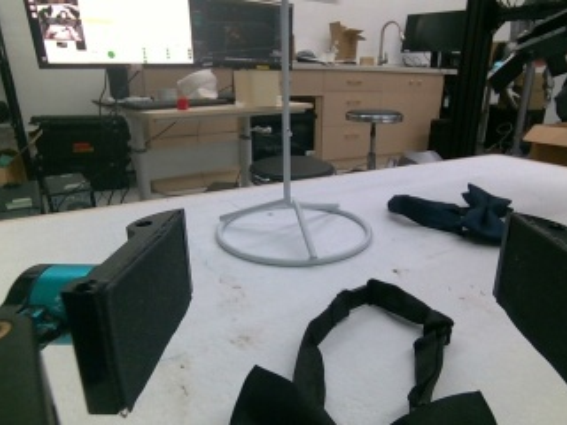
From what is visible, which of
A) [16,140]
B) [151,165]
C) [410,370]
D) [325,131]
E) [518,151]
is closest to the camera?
[410,370]

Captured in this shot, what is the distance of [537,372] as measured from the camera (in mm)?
181

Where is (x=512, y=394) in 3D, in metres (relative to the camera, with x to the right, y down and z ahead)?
(0.105, 0.084, 0.170)

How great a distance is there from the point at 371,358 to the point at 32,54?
3.084m

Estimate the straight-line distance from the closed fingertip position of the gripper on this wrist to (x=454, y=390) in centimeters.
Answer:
11.5

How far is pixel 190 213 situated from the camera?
0.397 m

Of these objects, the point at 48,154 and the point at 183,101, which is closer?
the point at 183,101

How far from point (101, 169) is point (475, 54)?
7.477ft

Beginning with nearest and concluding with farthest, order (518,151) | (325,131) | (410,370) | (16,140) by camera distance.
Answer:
(410,370) < (16,140) < (325,131) < (518,151)

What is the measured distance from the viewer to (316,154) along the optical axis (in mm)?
3098

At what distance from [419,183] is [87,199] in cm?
143.5

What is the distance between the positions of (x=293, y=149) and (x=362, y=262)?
2.774 meters

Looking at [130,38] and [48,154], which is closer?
[130,38]

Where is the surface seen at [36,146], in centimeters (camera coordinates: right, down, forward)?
(-150.1, -40.5, 241.6)

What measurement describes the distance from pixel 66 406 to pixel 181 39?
69.21 inches

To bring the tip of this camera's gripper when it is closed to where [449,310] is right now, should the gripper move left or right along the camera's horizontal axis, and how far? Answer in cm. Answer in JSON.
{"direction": "right", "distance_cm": 8.6}

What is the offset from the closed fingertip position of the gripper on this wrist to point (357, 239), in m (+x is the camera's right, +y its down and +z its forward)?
(0.048, 0.016, 0.219)

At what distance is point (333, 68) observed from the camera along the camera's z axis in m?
2.899

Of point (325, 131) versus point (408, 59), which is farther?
point (408, 59)

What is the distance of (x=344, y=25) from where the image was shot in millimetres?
3303

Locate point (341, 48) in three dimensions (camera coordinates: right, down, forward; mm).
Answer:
(490, -1386, 3223)

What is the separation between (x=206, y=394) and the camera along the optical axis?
0.175 m

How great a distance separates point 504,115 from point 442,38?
910 millimetres

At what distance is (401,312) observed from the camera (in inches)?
8.70

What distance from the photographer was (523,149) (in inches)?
132.86

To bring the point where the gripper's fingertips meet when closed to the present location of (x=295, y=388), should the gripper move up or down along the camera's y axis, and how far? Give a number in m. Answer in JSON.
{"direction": "down", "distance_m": 0.060}

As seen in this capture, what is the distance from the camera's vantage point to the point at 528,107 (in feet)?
10.973
